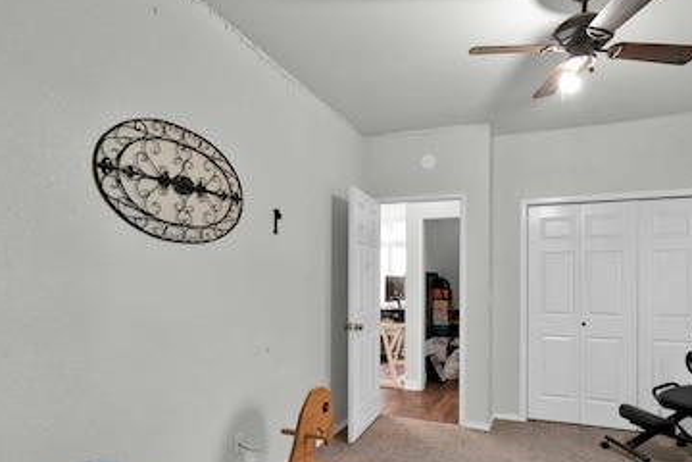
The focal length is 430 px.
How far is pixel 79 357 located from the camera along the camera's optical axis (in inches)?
63.2

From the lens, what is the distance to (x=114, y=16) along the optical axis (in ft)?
6.11

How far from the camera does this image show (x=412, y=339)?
483 centimetres

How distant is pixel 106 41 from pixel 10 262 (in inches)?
36.2

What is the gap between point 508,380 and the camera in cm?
370

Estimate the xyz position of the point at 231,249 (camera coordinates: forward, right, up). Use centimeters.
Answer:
(238, -60, -12)

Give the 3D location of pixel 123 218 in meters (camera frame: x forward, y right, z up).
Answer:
(1.81, -0.87, 0.03)

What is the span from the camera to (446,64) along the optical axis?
2.75m

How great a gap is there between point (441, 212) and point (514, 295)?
145 cm

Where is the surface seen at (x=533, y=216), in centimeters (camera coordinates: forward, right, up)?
(382, 173, 11)

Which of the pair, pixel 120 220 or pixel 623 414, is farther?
pixel 623 414

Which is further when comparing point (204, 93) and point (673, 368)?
point (673, 368)

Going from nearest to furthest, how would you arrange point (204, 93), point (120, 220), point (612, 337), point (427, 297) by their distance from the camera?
point (120, 220) < point (204, 93) < point (612, 337) < point (427, 297)

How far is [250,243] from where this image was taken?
2526mm

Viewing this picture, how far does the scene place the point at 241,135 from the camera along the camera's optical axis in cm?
251

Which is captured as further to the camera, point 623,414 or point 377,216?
point 377,216

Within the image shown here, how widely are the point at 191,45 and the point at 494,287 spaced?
302 cm

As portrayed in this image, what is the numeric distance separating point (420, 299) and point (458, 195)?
5.07 feet

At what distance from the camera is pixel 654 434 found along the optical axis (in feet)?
9.11

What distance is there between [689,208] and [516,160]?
1424 millimetres

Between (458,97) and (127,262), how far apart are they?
2469 mm

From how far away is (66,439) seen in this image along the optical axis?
5.01ft

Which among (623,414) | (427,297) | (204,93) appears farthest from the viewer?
(427,297)
